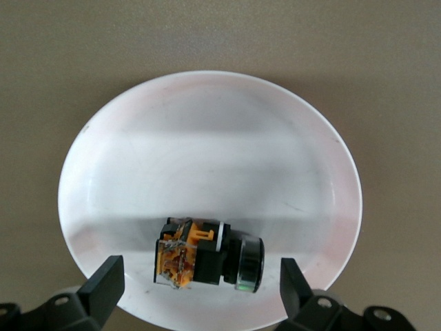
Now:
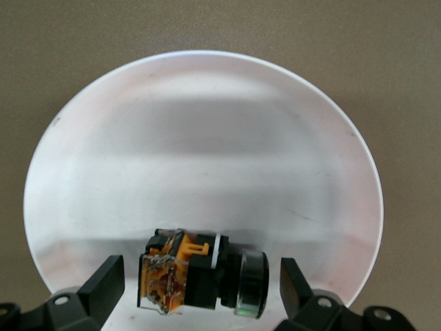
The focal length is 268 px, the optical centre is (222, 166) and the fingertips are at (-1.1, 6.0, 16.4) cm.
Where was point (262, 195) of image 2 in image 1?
[259, 189]
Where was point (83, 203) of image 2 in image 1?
[105, 195]
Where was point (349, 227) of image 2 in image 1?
[333, 217]
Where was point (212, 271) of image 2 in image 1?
[216, 254]
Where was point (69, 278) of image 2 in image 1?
[94, 258]
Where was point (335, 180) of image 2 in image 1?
[323, 177]
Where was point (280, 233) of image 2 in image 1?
[275, 221]
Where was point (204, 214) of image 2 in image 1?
[209, 205]
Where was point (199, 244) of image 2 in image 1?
[205, 231]
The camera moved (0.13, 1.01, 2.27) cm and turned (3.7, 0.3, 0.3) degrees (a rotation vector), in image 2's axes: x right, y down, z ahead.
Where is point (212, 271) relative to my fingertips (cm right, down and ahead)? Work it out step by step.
Same point in image 1: (216, 254)
Lens distortion: small
With the camera's turn undone = (216, 254) rotated by (-3.7, -0.3, -0.3) degrees = (215, 274)
Parallax in x = 215 − 212 = 3 px, too small to triangulate
Depth ≈ 13.4 cm
Right of the camera = (x − centre x) × depth ÷ focal length = (212 − 222) × 13.4 ÷ 268 = -0.5 cm
Down from the camera = (y − centre y) × depth ÷ focal length = (271 − 166) × 13.4 ÷ 268 = 5.2 cm
From the fingertips = (right, down, depth) − fingertips = (-0.5, 5.2, 13.4) − (-1.1, 6.0, 16.4) = (0.6, -0.8, -3.0) cm
Would closing now pinch that exact spot? maybe
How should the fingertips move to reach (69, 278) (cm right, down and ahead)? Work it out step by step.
Same point in image 1: (94, 258)
Lens distortion: small
With the camera's turn undone = (94, 258) rotated by (-3.7, -0.3, -0.3) degrees = (90, 279)
Parallax in x = 90 − 69 = 21 px
Pixels from centre = 90 − 222 = -132 px
Depth = (focal length × move right − pixels from centre × move ahead) ÷ parallax = (268 × 0.13 − (-132) × 2.27) ÷ 21 = (34.84 − (-299.64)) ÷ 21 = 334.48 ÷ 21 = 15.9 cm
Right of the camera = (x − centre x) × depth ÷ focal length = (69 − 222) × 15.9 ÷ 268 = -9.1 cm
Down from the camera = (y − centre y) × depth ÷ focal length = (278 − 166) × 15.9 ÷ 268 = 6.6 cm
From the fingertips = (right, down, depth) − fingertips = (-9.1, 6.6, 15.9) − (-1.1, 6.0, 16.4) = (-8.0, 0.6, -0.5) cm
Would closing now pinch that exact spot? no
